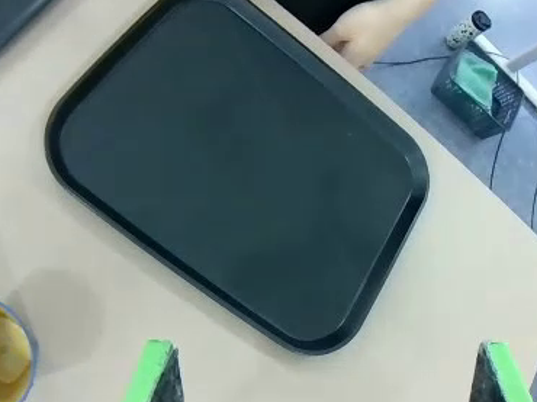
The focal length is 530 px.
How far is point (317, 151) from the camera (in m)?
0.528
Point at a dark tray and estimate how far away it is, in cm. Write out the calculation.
Position in the image: (209, 135)
Edges: (106, 53), (384, 276)
Apparent size = √((384 − 106)² + (276 − 53)²) = 356 px
True size ≈ 34.7 cm
Depth = focal length × true size ÷ apparent size = 530 × 34.7 ÷ 356 = 51.7 cm
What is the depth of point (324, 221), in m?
0.516
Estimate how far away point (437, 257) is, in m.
0.575
